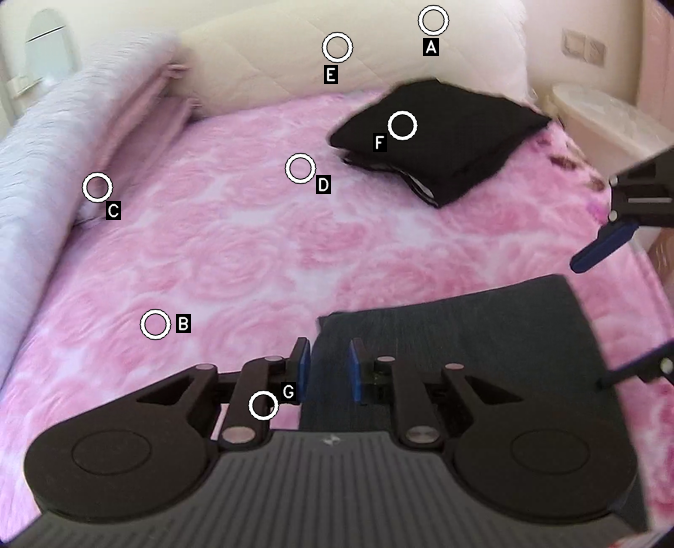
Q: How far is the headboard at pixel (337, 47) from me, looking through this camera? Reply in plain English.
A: Measured from the camera, the headboard at pixel (337, 47) is 0.516 m away.
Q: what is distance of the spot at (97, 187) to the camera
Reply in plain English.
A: The depth of the spot at (97, 187) is 0.398 m.
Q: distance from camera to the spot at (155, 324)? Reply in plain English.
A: The estimated depth of the spot at (155, 324) from the camera is 0.263 m.
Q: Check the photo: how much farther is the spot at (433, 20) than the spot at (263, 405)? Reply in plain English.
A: The difference in camera distance, the spot at (433, 20) minus the spot at (263, 405), is 0.379 m.
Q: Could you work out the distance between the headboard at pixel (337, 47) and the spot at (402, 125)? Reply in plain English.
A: The segment joining the headboard at pixel (337, 47) and the spot at (402, 125) has a length of 0.332 m.
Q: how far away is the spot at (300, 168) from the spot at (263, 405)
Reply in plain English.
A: As the crow flies, the spot at (263, 405) to the spot at (300, 168) is 0.375 m.
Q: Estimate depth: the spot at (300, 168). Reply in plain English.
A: Relative to the camera, the spot at (300, 168) sits at a depth of 0.401 m.
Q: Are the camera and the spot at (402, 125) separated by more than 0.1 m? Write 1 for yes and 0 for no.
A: 1
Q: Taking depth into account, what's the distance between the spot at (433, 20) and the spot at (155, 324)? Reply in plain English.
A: From the spot at (433, 20) to the spot at (155, 324) it is 0.701 m.
